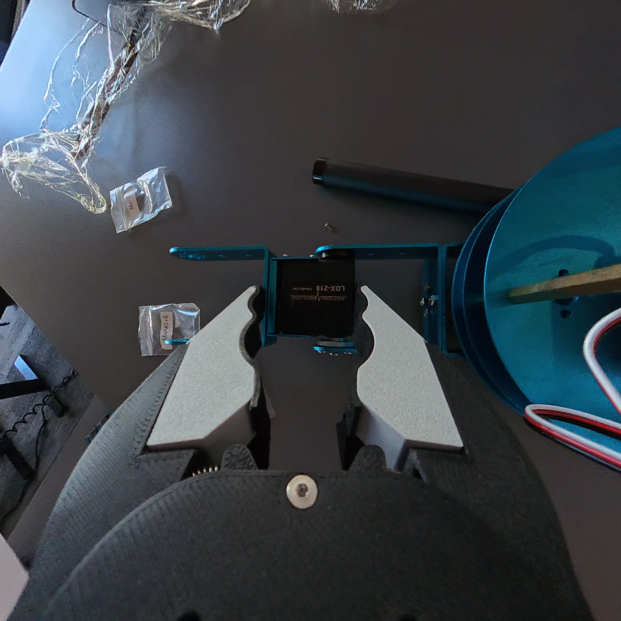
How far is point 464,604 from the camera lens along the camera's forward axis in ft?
0.125

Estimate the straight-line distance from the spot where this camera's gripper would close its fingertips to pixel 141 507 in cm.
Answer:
12.0

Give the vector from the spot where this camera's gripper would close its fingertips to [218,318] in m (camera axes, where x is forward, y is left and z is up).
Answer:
(-0.047, 0.037, -0.017)

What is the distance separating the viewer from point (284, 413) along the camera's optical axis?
181 mm

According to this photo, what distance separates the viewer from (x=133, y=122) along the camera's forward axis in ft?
0.750

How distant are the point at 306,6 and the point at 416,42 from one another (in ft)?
0.290

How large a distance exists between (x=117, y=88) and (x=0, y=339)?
2.656 m

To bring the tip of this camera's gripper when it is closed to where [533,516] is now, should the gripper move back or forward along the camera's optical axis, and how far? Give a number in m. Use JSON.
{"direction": "back", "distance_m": 0.103}

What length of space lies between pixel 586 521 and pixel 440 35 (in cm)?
29.0

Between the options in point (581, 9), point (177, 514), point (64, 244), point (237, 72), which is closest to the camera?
point (177, 514)

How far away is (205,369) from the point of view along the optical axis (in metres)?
0.082

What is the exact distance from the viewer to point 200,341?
9.4 cm

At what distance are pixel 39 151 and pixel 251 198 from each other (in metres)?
0.190

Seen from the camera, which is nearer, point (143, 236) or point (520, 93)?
point (520, 93)

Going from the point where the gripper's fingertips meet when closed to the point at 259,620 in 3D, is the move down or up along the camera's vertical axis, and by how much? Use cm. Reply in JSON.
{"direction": "down", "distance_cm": 5.8}

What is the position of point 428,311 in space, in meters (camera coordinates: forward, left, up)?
(0.140, -0.064, -0.001)

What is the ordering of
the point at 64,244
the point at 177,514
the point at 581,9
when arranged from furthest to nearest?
the point at 64,244
the point at 581,9
the point at 177,514

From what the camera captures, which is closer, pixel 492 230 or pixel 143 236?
pixel 492 230

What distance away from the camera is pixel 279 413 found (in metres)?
0.182

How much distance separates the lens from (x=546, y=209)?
9.1 centimetres

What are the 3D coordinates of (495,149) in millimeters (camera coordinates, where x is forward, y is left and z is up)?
(153, -109, 95)

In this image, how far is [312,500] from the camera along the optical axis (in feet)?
0.165

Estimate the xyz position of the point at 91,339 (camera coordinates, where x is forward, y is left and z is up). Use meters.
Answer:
(0.230, 0.194, -0.025)

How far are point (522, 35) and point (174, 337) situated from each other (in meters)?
0.299

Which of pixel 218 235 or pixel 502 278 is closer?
pixel 502 278

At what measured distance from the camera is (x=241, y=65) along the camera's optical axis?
0.661 ft

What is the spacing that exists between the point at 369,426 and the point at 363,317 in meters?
0.046
